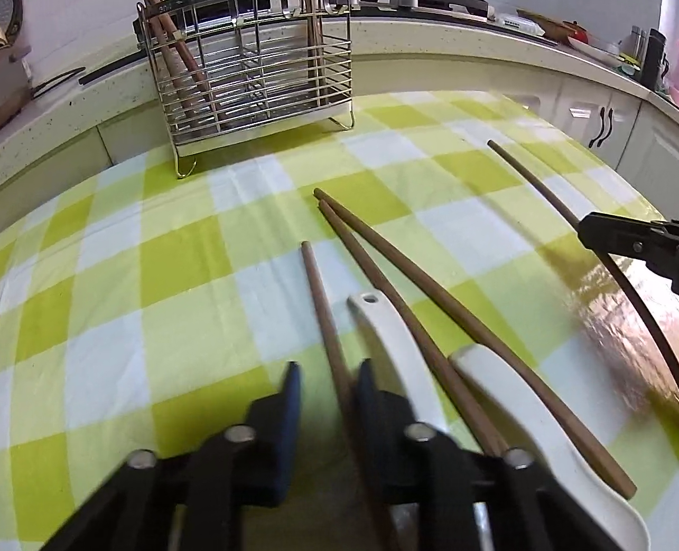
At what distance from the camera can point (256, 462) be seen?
0.231ft

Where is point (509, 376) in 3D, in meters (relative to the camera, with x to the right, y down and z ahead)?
(0.067, 0.039, 0.111)

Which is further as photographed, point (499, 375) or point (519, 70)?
point (519, 70)

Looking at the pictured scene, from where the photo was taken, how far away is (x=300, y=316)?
15.0 cm

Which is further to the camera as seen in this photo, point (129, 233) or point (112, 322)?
point (129, 233)

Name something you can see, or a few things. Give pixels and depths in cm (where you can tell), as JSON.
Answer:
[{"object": "counter", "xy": [437, 41], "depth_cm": 29.8}, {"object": "wire rack", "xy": [252, 78]}]

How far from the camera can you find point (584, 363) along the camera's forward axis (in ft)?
0.417

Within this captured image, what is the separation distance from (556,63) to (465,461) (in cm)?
60.8

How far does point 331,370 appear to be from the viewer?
13.2 centimetres

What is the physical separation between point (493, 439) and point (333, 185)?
0.591 ft

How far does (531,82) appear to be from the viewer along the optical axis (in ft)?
1.357

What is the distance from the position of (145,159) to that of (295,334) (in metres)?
0.259

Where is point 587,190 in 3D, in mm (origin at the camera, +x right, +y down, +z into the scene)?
(229, -82, 231)

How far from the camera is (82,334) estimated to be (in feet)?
0.466

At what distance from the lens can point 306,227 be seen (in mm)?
190

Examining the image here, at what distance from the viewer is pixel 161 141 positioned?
282 millimetres

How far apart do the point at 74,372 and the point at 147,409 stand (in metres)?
0.058

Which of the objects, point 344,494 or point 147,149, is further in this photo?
point 147,149
